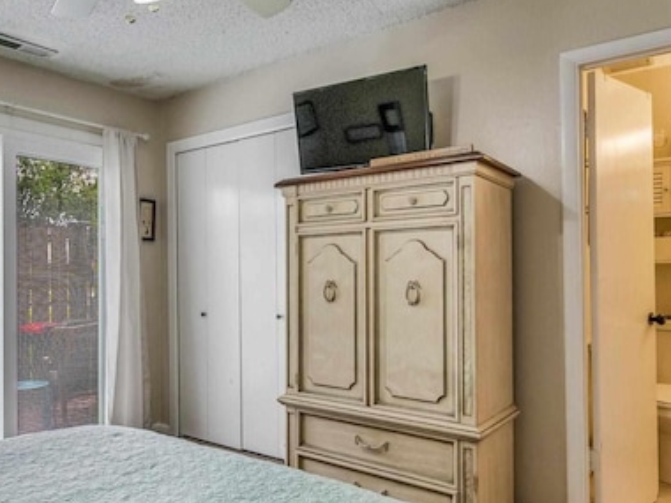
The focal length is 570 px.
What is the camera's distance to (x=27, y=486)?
1465mm

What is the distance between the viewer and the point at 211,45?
3.33m

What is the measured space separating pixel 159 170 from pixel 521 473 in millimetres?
3148

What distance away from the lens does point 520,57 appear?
2831 millimetres

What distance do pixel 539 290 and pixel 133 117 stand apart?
299 cm

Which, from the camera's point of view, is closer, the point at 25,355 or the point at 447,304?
the point at 447,304

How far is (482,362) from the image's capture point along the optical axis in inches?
93.5

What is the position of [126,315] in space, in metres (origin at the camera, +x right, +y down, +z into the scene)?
(-1.42, 0.43, 3.72)

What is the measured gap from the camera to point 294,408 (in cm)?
277

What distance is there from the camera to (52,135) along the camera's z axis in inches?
139

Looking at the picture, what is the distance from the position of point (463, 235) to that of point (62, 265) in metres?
2.53

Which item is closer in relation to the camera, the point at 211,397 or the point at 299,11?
the point at 299,11

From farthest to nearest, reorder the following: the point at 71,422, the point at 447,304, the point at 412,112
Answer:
the point at 71,422 → the point at 412,112 → the point at 447,304

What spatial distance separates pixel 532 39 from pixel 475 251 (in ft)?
3.67

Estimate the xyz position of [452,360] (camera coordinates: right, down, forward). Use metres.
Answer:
(0.48, 0.46, 2.36)

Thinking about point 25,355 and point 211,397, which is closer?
point 25,355

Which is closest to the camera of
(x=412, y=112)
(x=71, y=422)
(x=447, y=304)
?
(x=447, y=304)

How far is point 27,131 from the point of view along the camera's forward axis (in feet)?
11.1

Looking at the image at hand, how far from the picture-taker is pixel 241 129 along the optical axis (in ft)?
12.5

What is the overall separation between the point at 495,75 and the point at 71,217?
264cm

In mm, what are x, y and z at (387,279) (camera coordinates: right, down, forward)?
(224, 132, 2553)

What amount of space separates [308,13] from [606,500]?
2771 millimetres

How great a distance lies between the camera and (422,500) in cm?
237
